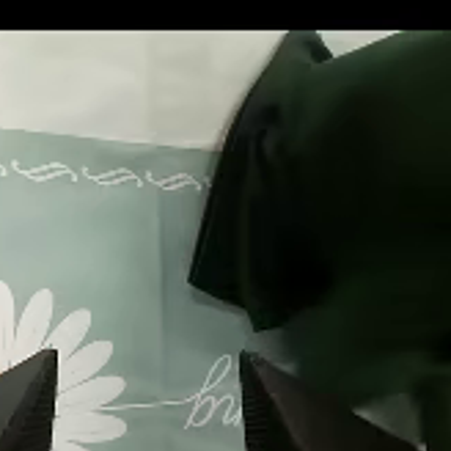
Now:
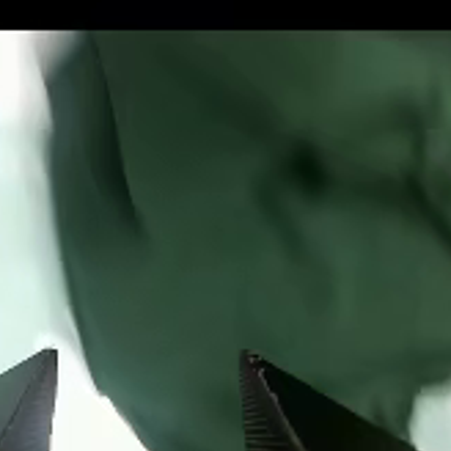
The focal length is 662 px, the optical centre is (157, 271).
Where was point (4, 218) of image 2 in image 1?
out of view
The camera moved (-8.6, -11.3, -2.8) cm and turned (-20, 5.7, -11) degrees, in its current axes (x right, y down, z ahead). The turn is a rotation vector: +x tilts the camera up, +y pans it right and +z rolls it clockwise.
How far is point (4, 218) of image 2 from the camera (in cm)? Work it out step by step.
Same point in image 1: out of view, so can't triangulate
Depth by eye ≈ 25.4 cm
